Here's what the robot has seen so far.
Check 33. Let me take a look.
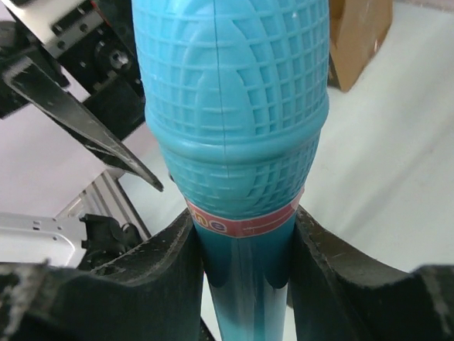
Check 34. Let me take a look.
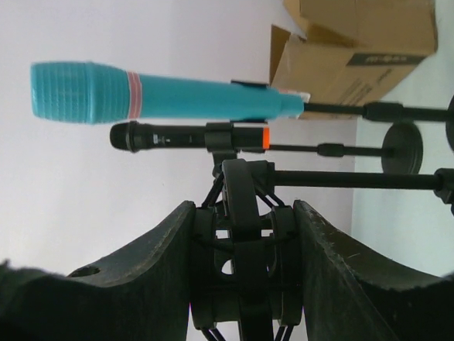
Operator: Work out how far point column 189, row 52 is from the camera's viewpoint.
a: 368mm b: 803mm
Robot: b: 803mm
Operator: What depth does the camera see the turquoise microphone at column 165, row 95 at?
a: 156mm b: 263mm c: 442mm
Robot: b: 263mm
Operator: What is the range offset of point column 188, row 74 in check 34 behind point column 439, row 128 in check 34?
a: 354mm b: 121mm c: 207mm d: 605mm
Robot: a: 354mm
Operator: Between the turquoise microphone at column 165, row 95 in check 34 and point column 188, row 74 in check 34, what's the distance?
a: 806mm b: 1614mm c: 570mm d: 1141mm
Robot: c: 570mm
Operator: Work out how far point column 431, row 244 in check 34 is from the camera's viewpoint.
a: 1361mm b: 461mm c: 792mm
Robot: b: 461mm
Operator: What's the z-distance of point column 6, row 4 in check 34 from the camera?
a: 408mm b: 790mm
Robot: b: 790mm
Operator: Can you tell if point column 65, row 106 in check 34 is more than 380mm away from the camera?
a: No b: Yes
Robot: a: No
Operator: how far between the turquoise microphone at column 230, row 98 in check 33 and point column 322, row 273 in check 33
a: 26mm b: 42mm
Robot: b: 42mm
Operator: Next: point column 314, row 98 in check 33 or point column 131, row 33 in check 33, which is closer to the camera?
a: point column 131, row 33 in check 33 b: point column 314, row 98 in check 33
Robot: b: point column 314, row 98 in check 33
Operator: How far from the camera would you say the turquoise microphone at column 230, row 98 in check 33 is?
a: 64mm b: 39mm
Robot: a: 64mm
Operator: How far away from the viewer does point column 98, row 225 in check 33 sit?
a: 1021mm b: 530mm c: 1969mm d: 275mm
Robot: b: 530mm
